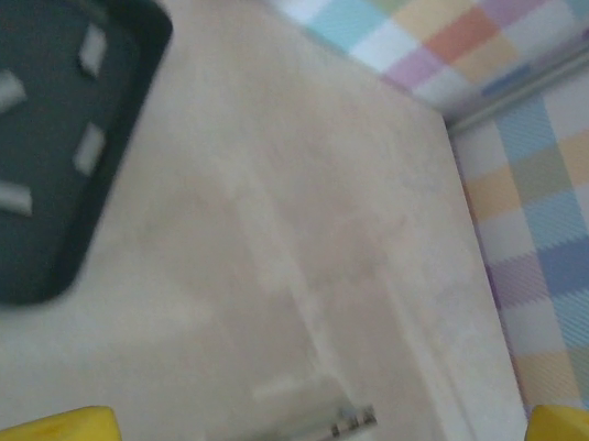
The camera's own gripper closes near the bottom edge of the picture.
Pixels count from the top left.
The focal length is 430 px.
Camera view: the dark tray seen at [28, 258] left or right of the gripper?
Left.
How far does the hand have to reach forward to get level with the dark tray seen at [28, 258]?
16.4 centimetres.
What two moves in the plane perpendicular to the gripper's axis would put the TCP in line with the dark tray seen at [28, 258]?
17.4 centimetres to the left, 3.6 centimetres down.
